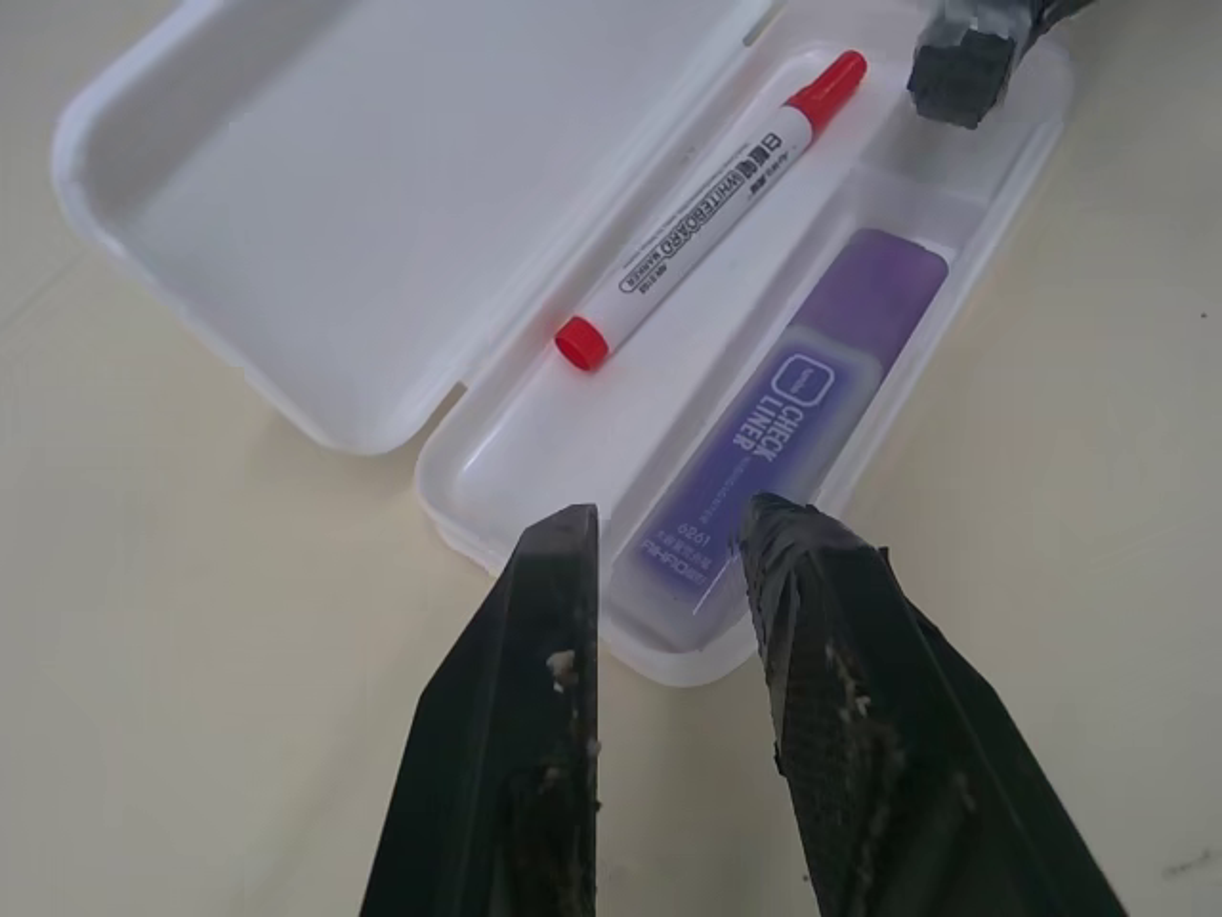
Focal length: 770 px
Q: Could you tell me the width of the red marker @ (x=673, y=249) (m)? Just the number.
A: 0.013
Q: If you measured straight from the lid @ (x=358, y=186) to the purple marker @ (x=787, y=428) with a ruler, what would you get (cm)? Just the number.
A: 11.3
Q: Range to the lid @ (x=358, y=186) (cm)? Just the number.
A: 17.0
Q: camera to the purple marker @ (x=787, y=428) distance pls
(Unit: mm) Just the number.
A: 183
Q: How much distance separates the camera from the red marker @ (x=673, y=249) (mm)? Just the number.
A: 208
